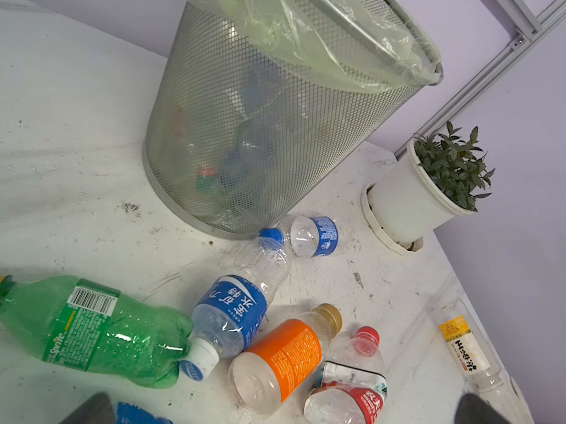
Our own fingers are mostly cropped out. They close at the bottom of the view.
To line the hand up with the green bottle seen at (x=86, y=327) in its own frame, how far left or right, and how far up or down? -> 0.144 meters to the left; 0.088 meters down
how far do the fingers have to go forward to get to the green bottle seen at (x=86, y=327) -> 0.129 meters
